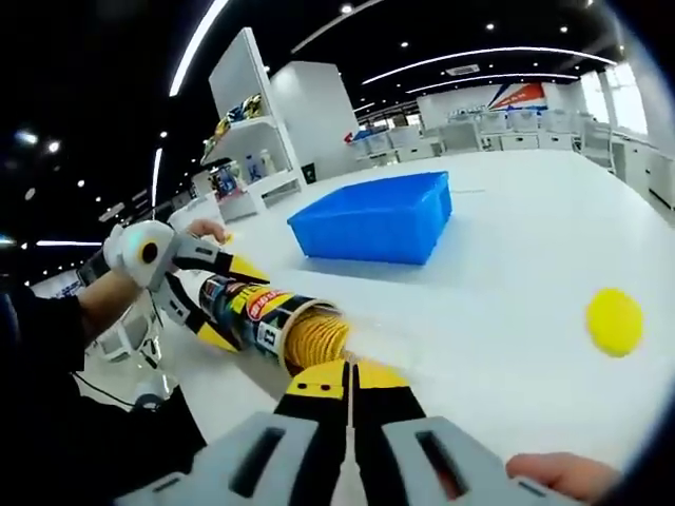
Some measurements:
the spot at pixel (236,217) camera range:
129.8 centimetres.
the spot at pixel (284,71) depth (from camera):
232.0 centimetres.
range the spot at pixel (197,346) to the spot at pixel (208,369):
6.9 centimetres.
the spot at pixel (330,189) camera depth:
98.7 centimetres.
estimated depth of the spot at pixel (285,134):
119.7 centimetres.
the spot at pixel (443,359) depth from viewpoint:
14.0 centimetres.
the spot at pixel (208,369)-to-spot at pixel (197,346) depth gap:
4.7 centimetres.
